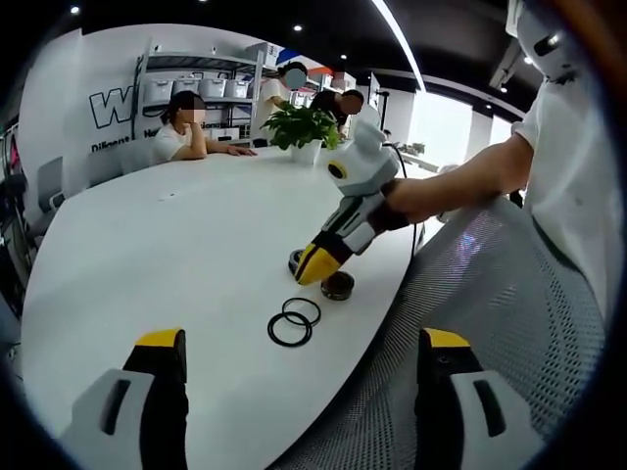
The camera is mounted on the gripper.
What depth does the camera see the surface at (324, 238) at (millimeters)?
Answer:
roughly 257 millimeters
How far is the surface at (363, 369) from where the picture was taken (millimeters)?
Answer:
roughly 180 millimeters
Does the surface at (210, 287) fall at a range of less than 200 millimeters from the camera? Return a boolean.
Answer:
false
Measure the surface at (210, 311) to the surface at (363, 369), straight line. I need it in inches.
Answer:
roughly 7 inches
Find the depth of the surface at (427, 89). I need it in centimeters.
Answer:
roughly 374 centimeters
